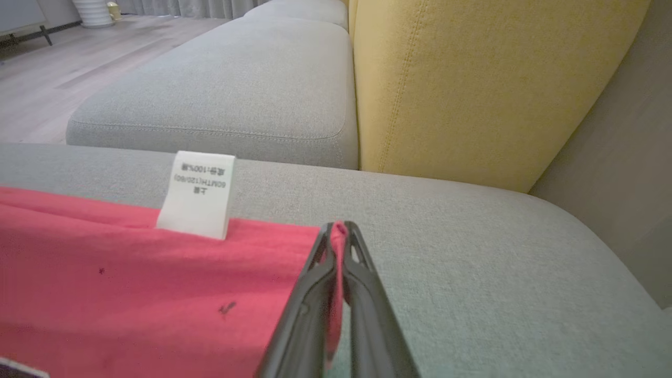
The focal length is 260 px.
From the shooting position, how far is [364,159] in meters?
0.50

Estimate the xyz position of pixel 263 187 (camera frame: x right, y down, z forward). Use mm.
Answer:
(-81, -25, 284)

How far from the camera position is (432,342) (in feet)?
0.58

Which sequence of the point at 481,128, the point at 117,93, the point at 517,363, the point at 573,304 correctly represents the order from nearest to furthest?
the point at 517,363
the point at 573,304
the point at 481,128
the point at 117,93

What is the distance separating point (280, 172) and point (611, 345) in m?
0.35

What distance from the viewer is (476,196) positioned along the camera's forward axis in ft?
1.07

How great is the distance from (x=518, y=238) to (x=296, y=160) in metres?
0.35

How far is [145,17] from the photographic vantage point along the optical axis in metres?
2.80

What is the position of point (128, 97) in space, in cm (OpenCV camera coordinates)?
(-39.0, -21.0, 47.0)

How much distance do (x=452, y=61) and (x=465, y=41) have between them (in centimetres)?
2.4

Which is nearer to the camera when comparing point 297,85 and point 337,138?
point 337,138

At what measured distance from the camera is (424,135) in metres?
0.38

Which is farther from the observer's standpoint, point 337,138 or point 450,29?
point 337,138

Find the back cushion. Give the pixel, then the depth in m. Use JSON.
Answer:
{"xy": [472, 79], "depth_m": 0.324}

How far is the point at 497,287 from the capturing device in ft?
0.70

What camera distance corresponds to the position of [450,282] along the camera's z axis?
0.696ft

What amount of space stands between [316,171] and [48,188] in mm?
282

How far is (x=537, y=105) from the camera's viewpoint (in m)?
0.34
